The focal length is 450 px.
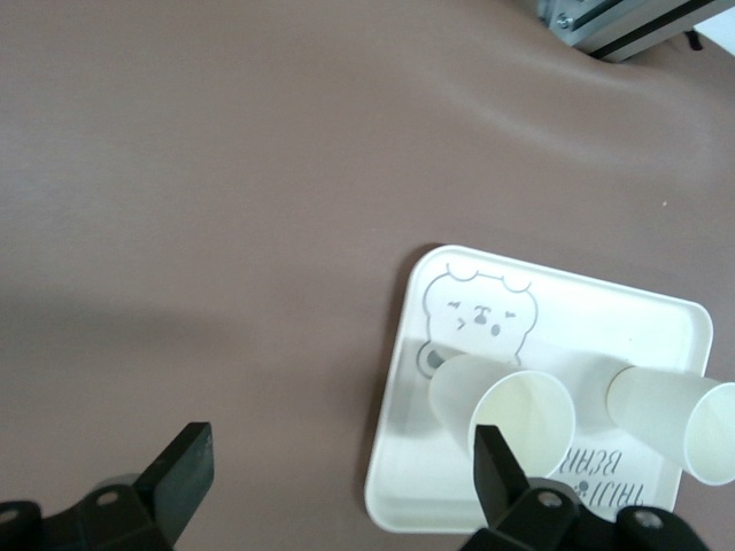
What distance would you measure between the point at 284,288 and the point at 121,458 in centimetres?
15.0

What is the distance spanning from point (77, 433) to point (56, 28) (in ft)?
0.796

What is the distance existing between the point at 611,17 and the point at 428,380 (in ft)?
0.996

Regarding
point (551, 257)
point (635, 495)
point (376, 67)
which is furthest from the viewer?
point (635, 495)

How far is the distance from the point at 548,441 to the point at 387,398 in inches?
4.52

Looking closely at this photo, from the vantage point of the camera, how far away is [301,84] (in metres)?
0.299

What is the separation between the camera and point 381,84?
0.315 m

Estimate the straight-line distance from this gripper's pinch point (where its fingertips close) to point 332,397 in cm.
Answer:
16.0

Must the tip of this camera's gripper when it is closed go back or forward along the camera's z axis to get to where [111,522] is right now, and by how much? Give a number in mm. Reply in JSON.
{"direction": "back", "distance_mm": 68}

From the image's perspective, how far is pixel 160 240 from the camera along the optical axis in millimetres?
281

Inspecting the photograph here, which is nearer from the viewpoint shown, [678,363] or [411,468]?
[411,468]

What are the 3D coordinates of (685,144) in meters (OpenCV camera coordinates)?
(0.283, -0.123, 0.398)

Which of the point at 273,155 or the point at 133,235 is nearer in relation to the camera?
the point at 133,235

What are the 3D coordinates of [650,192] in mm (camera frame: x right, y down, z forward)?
(248, -78, 391)

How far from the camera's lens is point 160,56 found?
273 millimetres

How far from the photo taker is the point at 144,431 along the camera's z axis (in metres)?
0.286

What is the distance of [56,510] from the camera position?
0.275 m

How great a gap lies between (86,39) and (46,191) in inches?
3.66

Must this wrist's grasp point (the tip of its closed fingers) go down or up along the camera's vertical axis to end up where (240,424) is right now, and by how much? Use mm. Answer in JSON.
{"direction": "down", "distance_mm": 36}

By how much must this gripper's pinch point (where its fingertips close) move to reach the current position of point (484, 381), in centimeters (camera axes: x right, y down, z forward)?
(8.0, 0.0, 11.0)

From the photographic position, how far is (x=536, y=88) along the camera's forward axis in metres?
0.350

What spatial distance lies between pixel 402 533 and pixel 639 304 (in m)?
0.280

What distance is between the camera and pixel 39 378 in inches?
10.52

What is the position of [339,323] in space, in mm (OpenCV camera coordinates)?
(-23, 31, 319)

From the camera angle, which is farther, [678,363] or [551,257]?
[678,363]

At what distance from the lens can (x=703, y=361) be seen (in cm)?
40.8

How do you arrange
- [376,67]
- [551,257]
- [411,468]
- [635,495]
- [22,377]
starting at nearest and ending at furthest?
[22,377]
[376,67]
[411,468]
[551,257]
[635,495]
